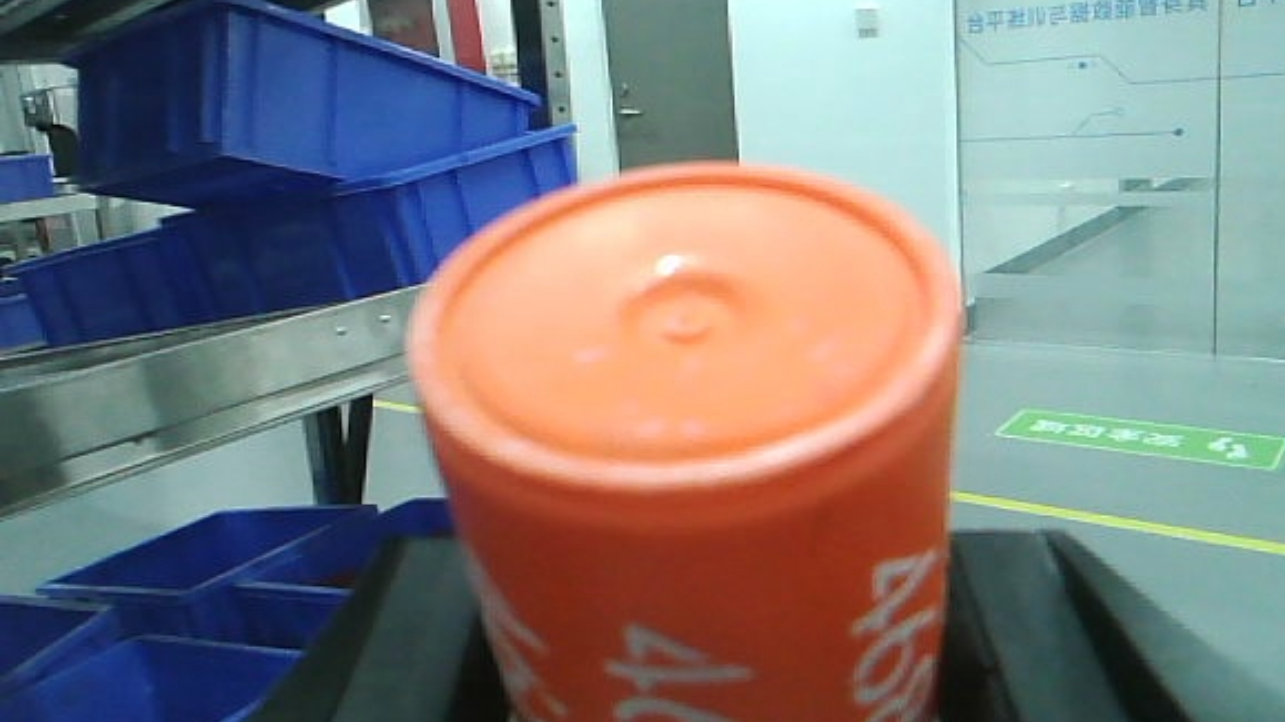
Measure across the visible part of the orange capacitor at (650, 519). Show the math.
Physical span ~ 3.8 cm
Opposite edges: (456, 519), (946, 519)
Span in pixels = 946 - 456 = 490 px
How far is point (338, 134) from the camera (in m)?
1.229
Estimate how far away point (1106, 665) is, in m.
0.091
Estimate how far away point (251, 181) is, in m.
1.247
